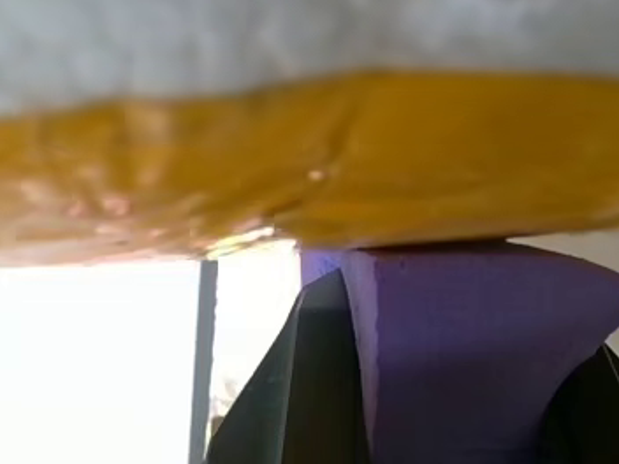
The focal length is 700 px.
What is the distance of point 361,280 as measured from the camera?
0.215 feet

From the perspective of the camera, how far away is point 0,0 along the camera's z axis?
0.162 ft

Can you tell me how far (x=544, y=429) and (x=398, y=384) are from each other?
17mm

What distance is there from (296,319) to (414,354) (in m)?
0.02

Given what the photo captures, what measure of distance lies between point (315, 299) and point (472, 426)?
0.86 inches

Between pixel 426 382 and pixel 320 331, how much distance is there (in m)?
0.01

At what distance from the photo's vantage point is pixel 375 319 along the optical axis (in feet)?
0.20

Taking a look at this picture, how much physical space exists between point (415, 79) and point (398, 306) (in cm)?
2.0

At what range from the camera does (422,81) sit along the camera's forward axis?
0.175 ft

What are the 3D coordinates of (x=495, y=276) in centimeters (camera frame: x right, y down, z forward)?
(1.7, 0.4, 6.1)

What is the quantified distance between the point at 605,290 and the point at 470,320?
0.01 m

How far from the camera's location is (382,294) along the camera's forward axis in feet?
0.20

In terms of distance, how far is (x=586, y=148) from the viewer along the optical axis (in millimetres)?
59

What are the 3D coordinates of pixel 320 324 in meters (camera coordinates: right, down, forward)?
(0.001, 0.010, 0.073)

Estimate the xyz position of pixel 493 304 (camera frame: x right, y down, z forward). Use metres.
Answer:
(0.017, 0.007, 0.062)

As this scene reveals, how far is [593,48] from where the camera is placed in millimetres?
50

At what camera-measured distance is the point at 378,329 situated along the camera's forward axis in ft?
0.20

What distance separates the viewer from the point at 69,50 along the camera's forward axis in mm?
52
